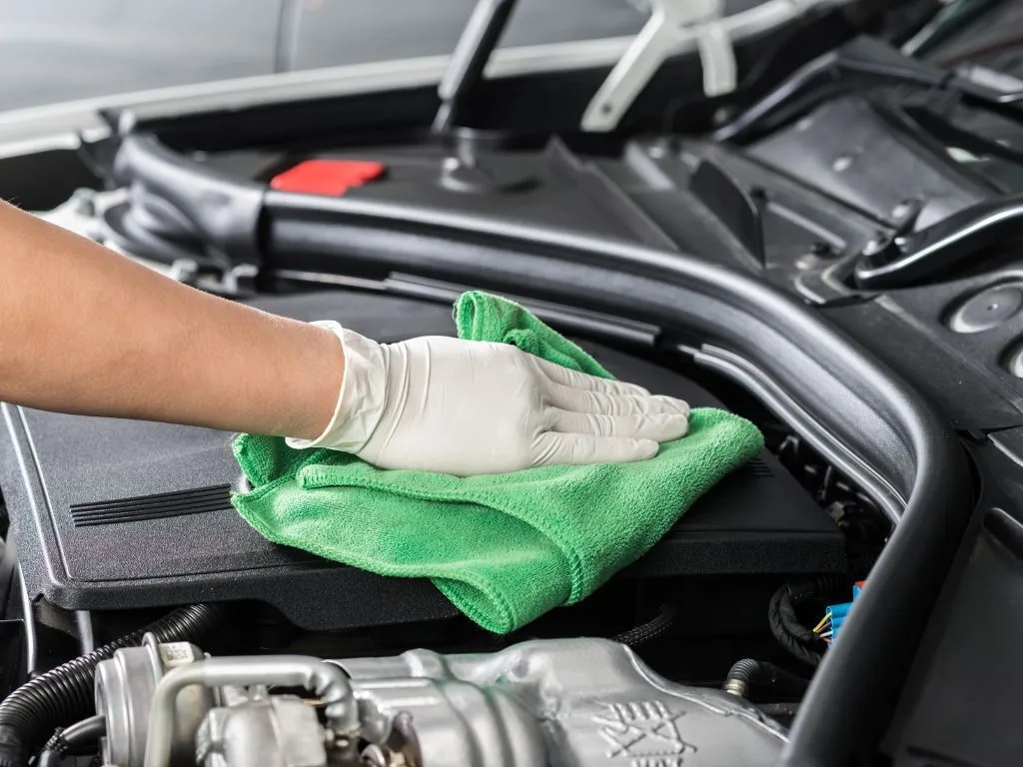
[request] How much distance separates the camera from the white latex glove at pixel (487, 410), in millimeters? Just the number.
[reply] 965
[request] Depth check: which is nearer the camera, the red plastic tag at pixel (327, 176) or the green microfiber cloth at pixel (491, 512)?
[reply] green microfiber cloth
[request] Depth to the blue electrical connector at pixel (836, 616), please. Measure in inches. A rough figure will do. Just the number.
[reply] 37
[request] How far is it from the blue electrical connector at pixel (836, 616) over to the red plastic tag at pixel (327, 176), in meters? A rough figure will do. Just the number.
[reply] 0.60
